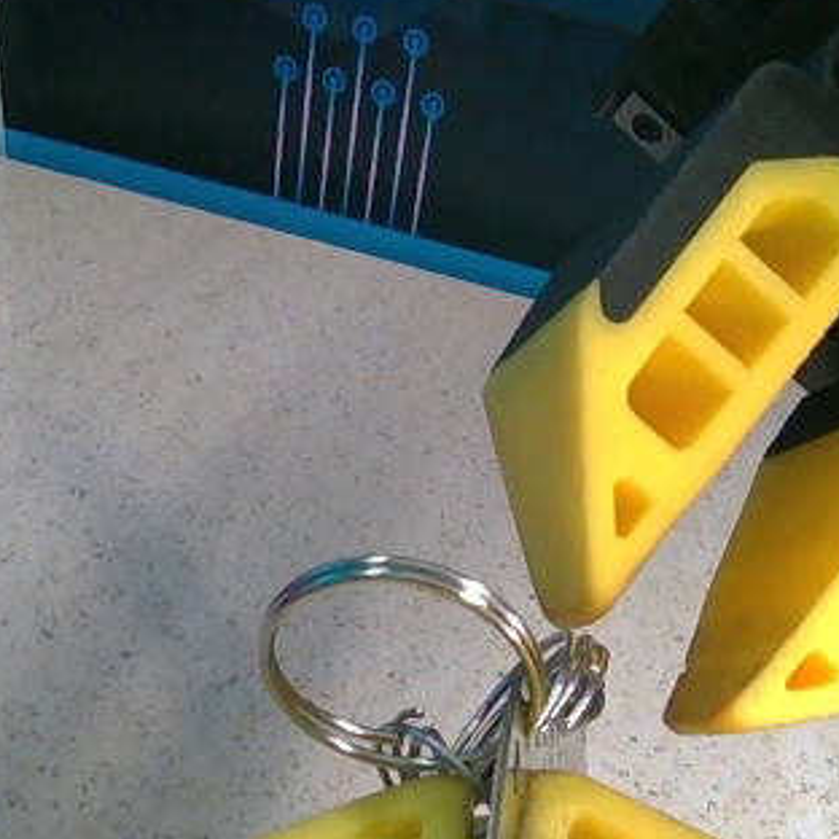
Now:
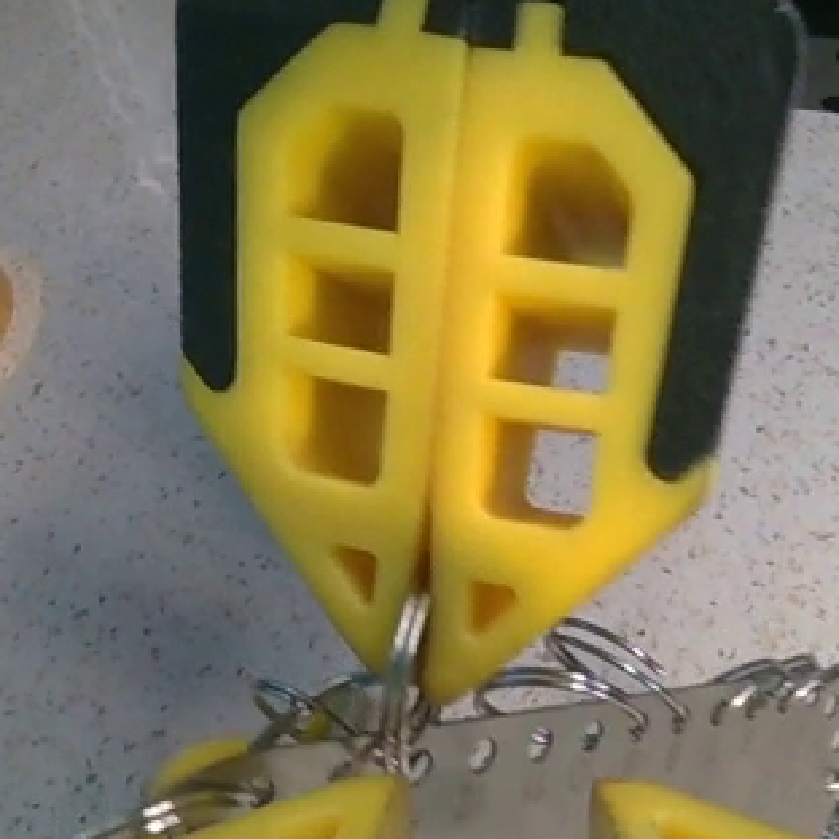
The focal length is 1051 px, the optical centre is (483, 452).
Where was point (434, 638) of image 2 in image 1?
moved
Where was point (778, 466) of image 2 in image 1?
hidden
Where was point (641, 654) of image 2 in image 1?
out of view
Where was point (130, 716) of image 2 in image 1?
out of view
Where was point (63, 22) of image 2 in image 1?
out of view
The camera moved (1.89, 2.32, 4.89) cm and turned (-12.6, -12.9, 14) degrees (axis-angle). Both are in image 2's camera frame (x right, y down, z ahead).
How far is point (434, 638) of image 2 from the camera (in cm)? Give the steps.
Same point in image 1: it moved, so can't triangulate
Depth ≈ 10.2 cm
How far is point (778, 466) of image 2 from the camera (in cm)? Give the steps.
Same point in image 1: hidden, so can't triangulate
Depth ≈ 32.1 cm
